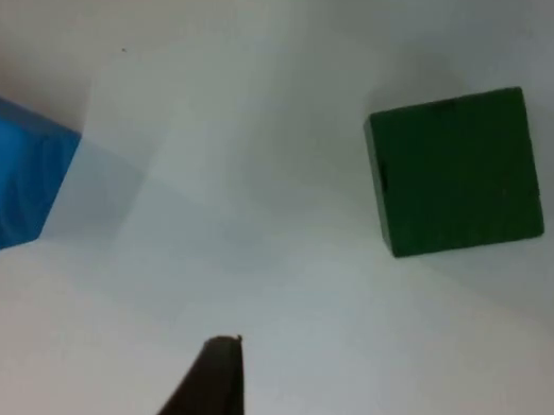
Operator: Compared with the green cube at (451, 170), is point (152, 86) farther from the camera? True or false?
Robot: True
Operator: Is distance camera to point (103, 30) smaller than 5 in? True or false?
Robot: False
Operator: Which is more close to camera, point (467, 102) or point (330, 290)?
Robot: Point (467, 102)
